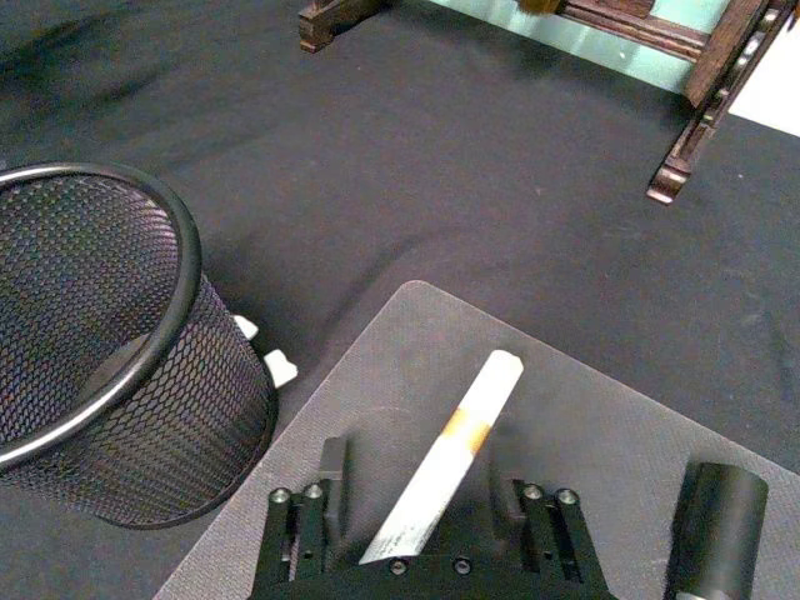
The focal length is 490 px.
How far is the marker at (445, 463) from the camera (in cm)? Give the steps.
True size ≈ 1.5 cm
Edges: (428, 453), (464, 475)
Size in pixels = √((464 − 428)² + (475 − 453)²) = 42 px
Depth = focal length × true size ÷ size in pixels = 490 × 1.5 ÷ 42 = 17.5 cm
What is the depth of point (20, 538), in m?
0.17
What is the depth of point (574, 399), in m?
0.20
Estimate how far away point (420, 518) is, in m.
0.16
